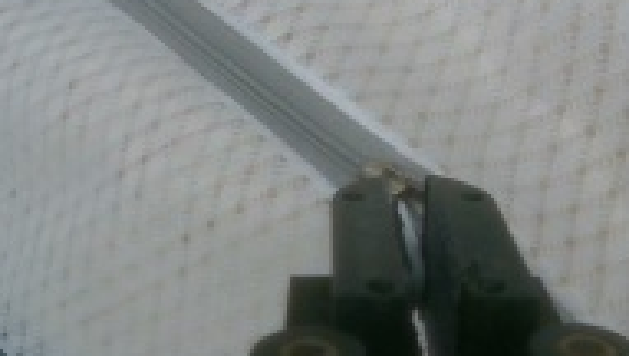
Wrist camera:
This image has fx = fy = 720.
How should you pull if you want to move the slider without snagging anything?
Gently, along the line of the zipper
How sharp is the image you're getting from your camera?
Rather blurry and low-resolution
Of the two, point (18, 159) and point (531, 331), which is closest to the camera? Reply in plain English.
From the camera's viewpoint, the closer of point (18, 159) and point (531, 331) is point (531, 331).
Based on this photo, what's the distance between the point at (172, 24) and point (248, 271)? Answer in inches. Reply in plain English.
The actual distance between the point at (172, 24) and point (248, 271) is close to 2.8 inches.
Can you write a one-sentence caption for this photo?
A dark two-fingered gripper meets a grey zipper running across white textured fabric.
